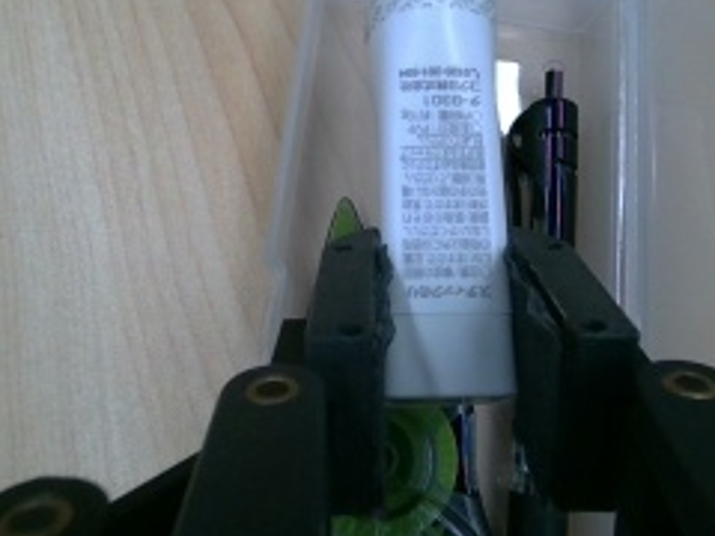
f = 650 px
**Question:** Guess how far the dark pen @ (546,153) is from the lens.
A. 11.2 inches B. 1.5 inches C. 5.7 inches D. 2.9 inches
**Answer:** C

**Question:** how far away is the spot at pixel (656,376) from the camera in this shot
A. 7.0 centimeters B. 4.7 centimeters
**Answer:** A

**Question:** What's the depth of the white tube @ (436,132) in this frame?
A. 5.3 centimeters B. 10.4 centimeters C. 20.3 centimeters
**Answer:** B

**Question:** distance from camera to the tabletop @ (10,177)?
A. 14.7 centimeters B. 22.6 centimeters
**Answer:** A

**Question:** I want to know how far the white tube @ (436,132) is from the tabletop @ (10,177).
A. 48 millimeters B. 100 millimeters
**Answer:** B

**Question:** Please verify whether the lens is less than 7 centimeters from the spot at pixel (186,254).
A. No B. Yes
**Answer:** A

